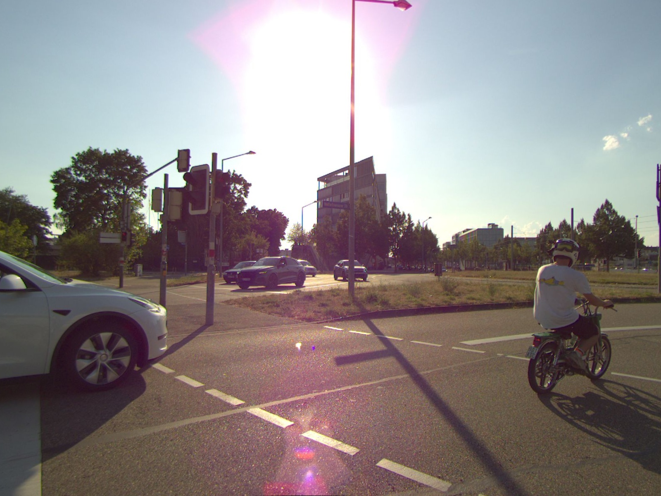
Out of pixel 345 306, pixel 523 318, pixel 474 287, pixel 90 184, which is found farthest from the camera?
pixel 90 184

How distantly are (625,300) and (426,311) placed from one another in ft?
27.8

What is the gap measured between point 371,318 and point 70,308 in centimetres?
644

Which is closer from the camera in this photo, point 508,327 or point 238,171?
point 508,327

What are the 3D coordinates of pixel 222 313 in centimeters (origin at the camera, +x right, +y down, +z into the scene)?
(-249, 144, 922)

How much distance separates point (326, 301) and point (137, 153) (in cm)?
6893

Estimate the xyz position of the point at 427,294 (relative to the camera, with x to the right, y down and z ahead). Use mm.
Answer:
(3057, 1397, 13041)

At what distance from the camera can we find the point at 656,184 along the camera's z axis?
1703cm

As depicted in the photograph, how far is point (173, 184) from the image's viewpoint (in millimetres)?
10950

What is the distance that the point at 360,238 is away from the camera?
67.9 meters

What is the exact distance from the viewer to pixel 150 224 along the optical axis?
206ft

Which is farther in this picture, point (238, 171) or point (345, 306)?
point (238, 171)

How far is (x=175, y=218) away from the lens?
35.9ft

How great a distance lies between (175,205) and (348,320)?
5.66 m

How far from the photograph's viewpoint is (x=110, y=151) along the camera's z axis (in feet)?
219

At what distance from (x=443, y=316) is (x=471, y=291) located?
212 inches

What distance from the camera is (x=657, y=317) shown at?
34.8 ft

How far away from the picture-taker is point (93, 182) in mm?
62415

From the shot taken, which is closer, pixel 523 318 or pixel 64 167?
pixel 523 318

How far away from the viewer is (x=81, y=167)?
63583 millimetres

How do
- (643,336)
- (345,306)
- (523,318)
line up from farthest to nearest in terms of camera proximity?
(345,306) > (643,336) > (523,318)

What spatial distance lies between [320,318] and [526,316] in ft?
16.3

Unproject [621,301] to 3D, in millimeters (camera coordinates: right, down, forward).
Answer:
(9544, 1699, 13914)
